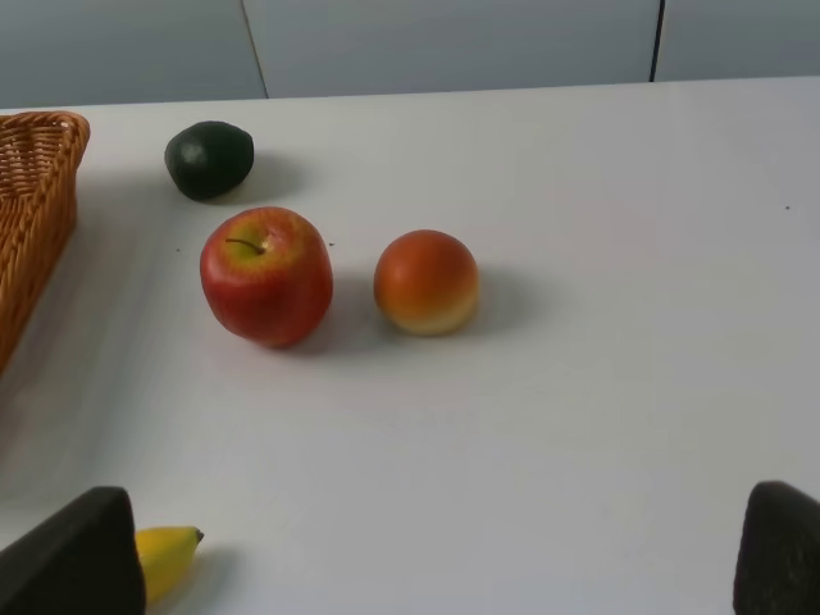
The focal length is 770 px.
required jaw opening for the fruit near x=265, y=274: 7.6 cm.
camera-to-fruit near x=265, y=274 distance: 44.3 cm.
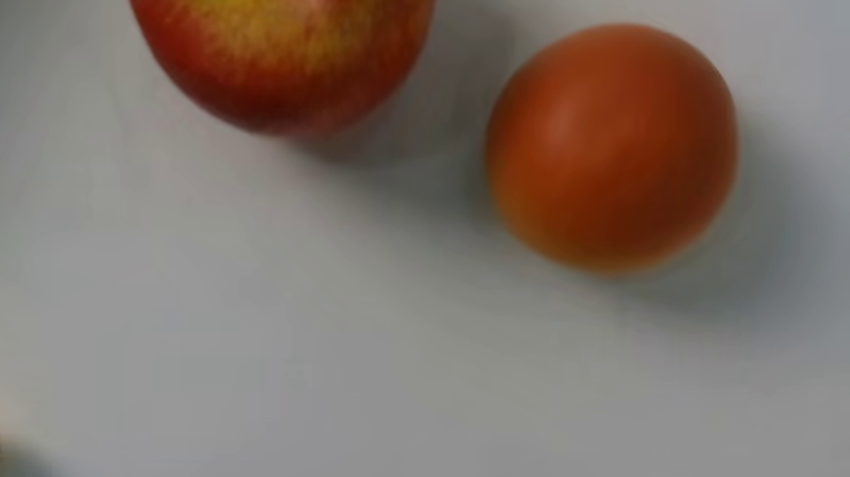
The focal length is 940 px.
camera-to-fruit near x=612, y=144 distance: 22.6 cm.
